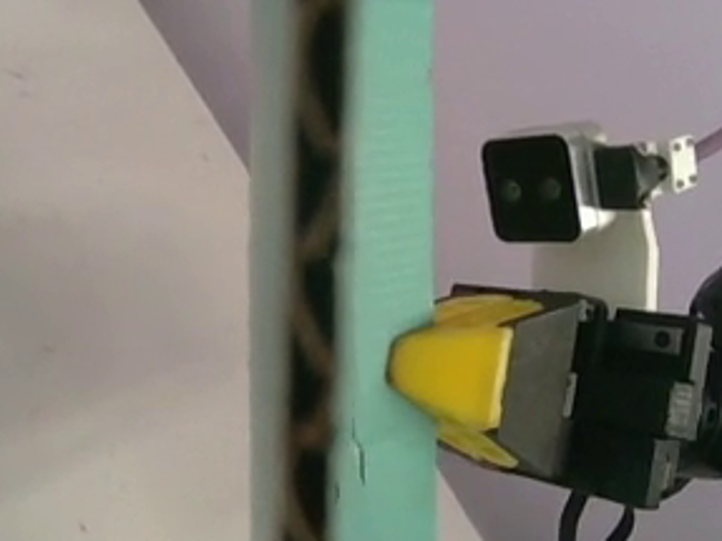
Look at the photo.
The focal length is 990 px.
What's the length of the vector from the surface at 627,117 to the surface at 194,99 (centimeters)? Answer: 33.8 cm
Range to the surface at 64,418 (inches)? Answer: 18.4 in
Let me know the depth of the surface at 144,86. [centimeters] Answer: 74.5 cm
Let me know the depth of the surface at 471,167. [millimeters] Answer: 805 mm
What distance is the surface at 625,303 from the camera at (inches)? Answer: 14.1 in
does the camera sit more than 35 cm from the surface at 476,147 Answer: yes
